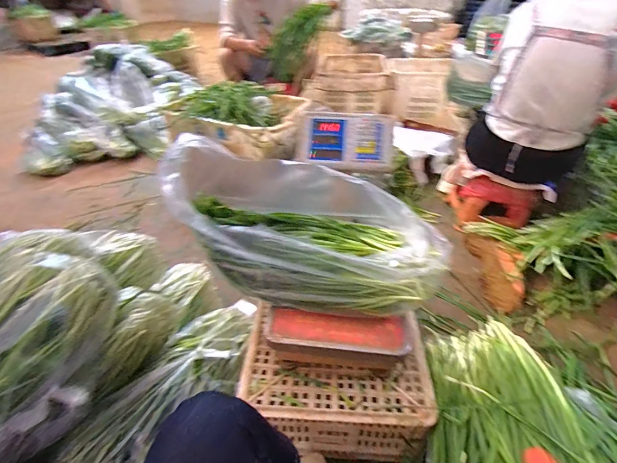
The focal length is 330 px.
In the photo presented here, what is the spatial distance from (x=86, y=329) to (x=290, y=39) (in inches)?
76.21

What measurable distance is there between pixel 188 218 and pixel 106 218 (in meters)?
0.996

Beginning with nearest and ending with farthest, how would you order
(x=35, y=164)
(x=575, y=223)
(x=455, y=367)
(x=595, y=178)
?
(x=455, y=367) < (x=575, y=223) < (x=595, y=178) < (x=35, y=164)

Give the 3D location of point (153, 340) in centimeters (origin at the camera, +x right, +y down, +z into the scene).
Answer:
(-34.4, 24.1, 72.7)

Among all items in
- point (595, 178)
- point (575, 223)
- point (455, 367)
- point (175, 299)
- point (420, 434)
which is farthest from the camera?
point (595, 178)

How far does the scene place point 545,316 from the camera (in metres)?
1.008

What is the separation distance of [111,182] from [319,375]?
58.87 inches

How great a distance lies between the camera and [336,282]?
69.6 cm

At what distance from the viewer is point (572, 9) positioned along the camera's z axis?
2.945ft

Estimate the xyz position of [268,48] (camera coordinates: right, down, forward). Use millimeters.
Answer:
(-245, -1102, 1988)

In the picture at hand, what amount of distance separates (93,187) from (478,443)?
1.784 m

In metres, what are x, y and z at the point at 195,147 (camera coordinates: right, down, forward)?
(-0.208, -0.154, 0.602)

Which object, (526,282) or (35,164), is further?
(35,164)

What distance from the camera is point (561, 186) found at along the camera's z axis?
1245 mm

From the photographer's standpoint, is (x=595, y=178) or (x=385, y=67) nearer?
(x=595, y=178)

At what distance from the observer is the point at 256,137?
1.371 metres

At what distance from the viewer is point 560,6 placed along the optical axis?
0.915 m

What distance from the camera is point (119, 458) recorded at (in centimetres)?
60.0

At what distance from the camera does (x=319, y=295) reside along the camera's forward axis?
2.321ft

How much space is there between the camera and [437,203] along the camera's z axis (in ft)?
4.832

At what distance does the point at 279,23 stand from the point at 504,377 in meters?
2.202

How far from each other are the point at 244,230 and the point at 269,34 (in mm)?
1926

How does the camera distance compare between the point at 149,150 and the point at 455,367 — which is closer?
the point at 455,367
